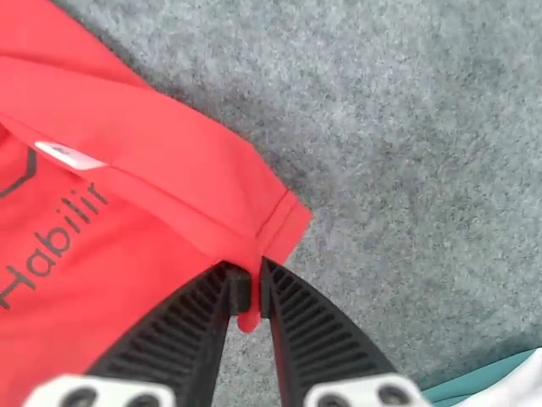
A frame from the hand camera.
When you look at this picture and think about how far things are from the camera, which would you say is nearer, the point at (x=469, y=55) or the red shirt at pixel (x=128, y=170)?
(a) the red shirt at pixel (x=128, y=170)
(b) the point at (x=469, y=55)
(a) the red shirt at pixel (x=128, y=170)
When you look at this picture and think about how far things are from the camera, which would you say is nearer, the point at (x=312, y=196) or the point at (x=227, y=276)?
(a) the point at (x=227, y=276)
(b) the point at (x=312, y=196)
(a) the point at (x=227, y=276)
depth of the point at (x=389, y=156)
(a) 20cm
(b) 10cm
(a) 20cm
Compute the depth of the point at (x=343, y=120) in camera coordinates.
(a) 19cm
(b) 36cm
(a) 19cm
